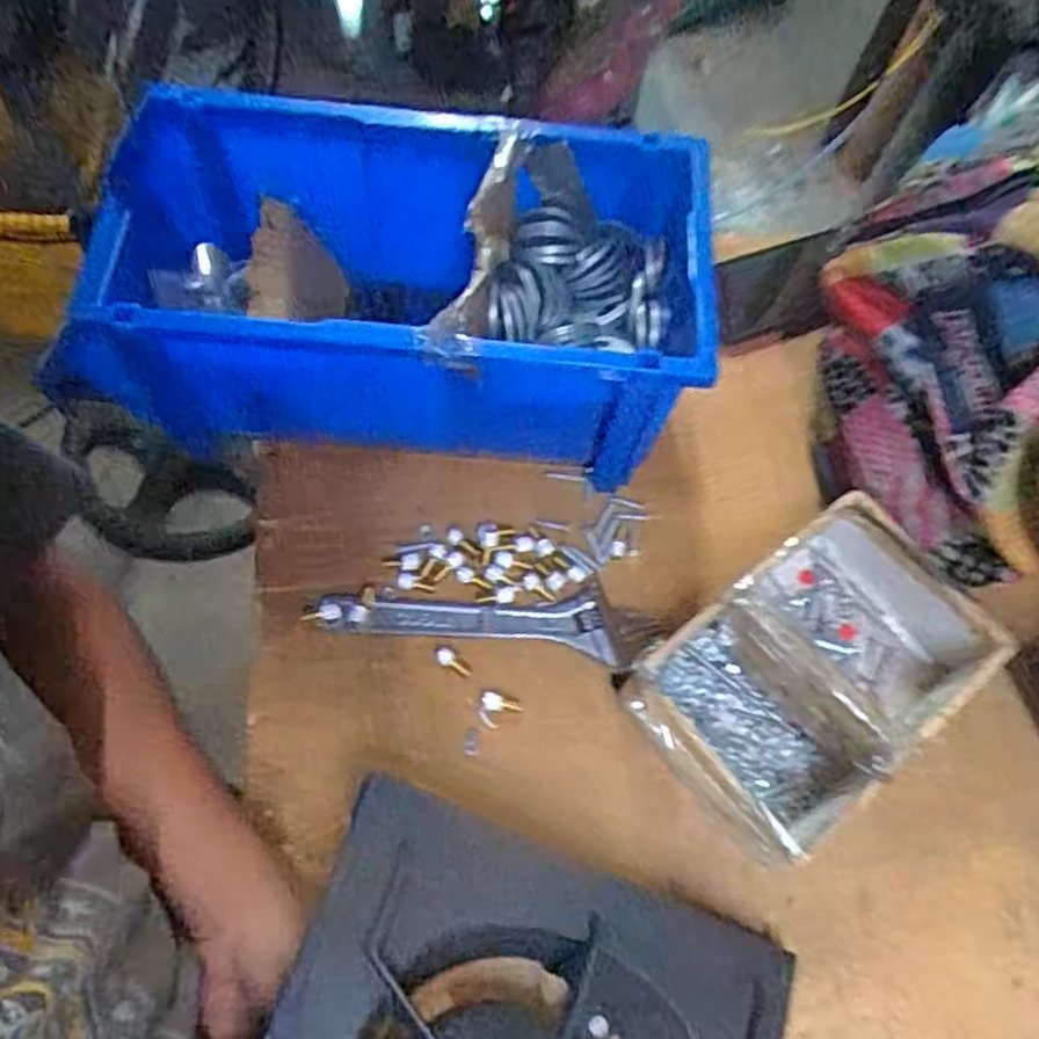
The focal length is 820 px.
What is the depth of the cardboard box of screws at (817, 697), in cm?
56.4
